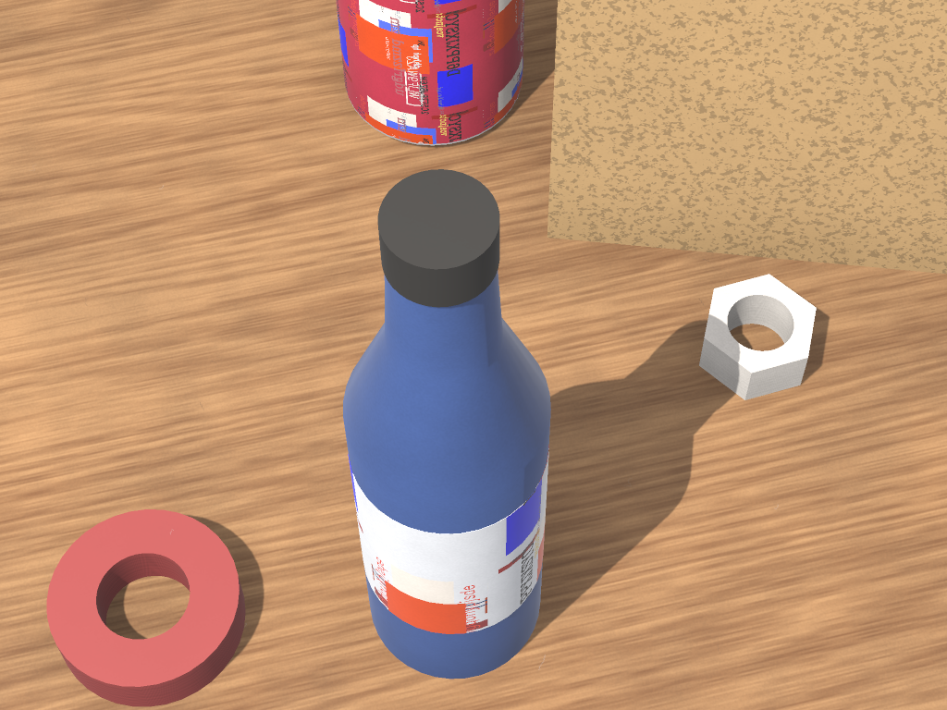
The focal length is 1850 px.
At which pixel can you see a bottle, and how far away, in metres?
(448, 439), 0.505 metres

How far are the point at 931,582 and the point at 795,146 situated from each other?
16.2 cm

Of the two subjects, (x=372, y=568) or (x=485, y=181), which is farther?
(x=485, y=181)

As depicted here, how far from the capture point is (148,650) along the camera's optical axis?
62.3 cm

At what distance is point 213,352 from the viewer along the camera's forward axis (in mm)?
705

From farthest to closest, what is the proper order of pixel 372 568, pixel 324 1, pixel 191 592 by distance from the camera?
pixel 324 1, pixel 191 592, pixel 372 568

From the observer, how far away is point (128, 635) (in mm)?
646

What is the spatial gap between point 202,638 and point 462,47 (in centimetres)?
24.2

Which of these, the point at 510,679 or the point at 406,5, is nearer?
the point at 510,679

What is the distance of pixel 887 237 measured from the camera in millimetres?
705

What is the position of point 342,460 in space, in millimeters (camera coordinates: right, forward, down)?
(-48, 681, 39)

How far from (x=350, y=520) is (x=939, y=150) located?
248 millimetres

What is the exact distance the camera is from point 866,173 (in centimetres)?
67.3

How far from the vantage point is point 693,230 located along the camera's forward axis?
71.6 cm

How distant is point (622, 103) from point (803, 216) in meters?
0.092

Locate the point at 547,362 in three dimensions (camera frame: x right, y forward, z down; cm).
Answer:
(2.8, 70.2, 0.3)

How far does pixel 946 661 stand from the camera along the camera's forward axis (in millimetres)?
638

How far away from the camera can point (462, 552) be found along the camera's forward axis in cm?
54.9
